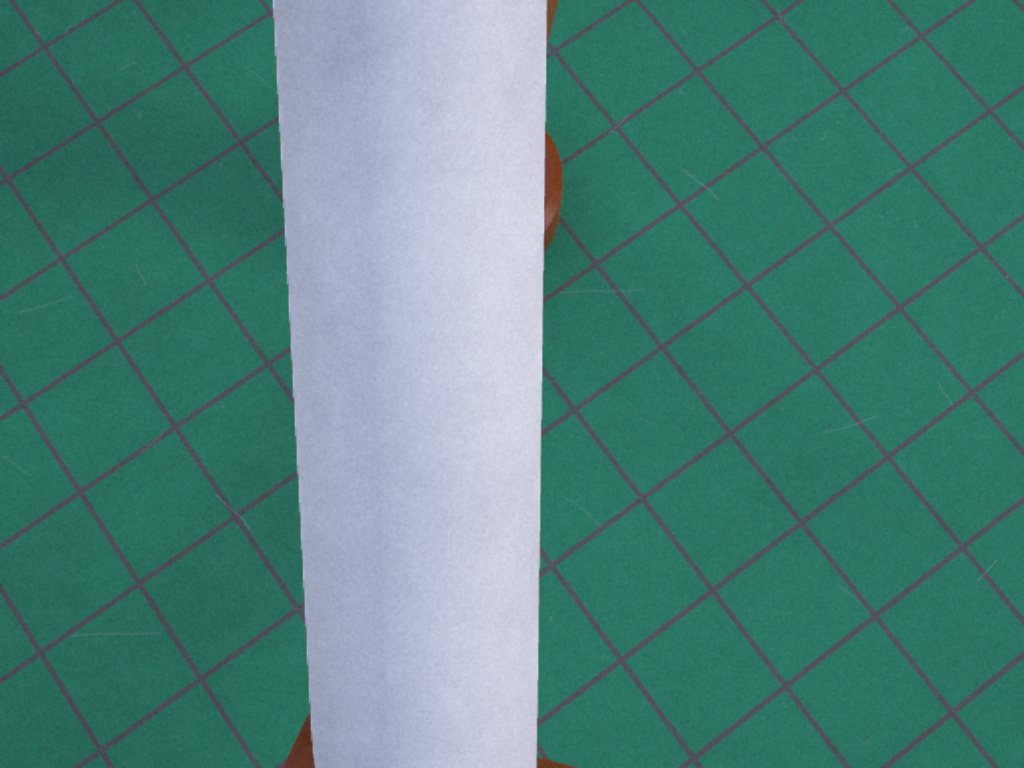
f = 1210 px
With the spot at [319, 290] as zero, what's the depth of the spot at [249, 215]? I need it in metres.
0.329 m
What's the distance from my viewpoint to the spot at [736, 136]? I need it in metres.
0.539 m
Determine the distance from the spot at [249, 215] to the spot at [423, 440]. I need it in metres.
0.351 m
